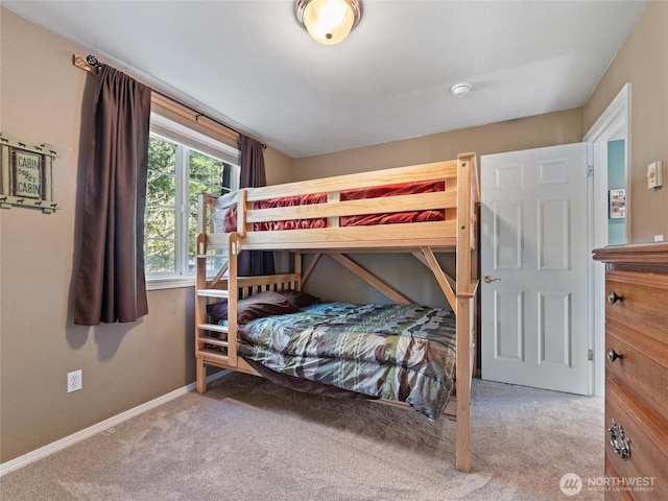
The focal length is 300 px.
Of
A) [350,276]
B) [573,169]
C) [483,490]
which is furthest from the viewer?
[350,276]

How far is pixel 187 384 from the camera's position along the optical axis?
8.06 ft

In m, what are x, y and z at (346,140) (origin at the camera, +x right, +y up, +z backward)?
(0.13, 1.18, -3.26)

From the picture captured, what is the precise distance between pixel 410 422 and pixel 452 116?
8.04 ft

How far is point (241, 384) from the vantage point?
2.60 meters

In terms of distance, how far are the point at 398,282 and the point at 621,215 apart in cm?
195

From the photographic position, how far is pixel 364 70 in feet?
6.60

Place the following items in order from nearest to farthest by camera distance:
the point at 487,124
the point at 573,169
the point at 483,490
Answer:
the point at 483,490 → the point at 573,169 → the point at 487,124

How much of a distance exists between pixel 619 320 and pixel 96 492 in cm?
213

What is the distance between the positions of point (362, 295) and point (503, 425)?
170 cm

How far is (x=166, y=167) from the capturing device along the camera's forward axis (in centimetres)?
243

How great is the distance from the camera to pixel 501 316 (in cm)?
260

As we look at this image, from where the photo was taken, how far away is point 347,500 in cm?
134

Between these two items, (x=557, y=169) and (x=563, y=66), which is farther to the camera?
(x=557, y=169)

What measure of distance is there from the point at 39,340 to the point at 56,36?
1.69m

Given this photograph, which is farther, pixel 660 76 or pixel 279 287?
pixel 279 287

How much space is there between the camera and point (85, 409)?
1829 mm

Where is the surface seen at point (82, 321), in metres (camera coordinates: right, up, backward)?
(-1.44, -0.41, -1.75)

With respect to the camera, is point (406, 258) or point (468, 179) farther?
point (406, 258)

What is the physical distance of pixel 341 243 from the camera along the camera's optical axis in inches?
72.7

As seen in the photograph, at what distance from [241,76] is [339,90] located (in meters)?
0.70

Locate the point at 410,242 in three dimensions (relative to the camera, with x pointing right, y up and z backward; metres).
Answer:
(0.42, 0.04, -1.66)

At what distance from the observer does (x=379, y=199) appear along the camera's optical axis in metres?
1.73
